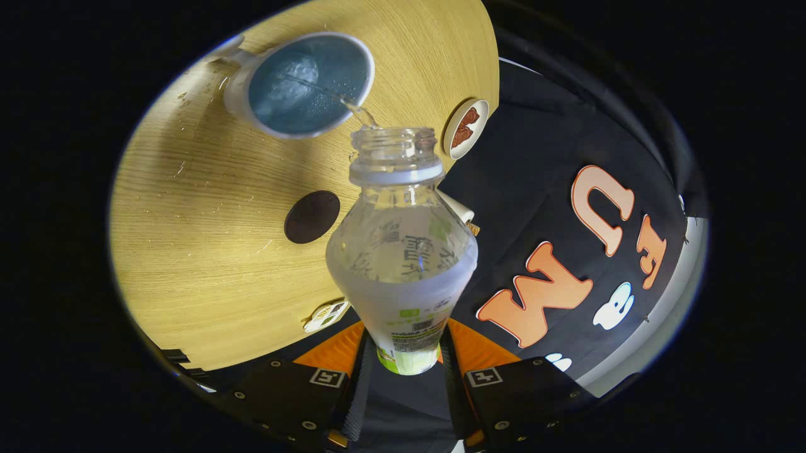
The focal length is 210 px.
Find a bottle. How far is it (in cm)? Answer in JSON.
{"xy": [403, 264], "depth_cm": 6.5}
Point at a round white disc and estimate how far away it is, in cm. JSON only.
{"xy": [466, 128], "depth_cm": 43.1}
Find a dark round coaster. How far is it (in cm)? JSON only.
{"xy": [312, 217], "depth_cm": 26.4}
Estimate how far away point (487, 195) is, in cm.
63.8
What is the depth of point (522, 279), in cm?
57.4
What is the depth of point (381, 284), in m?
0.065
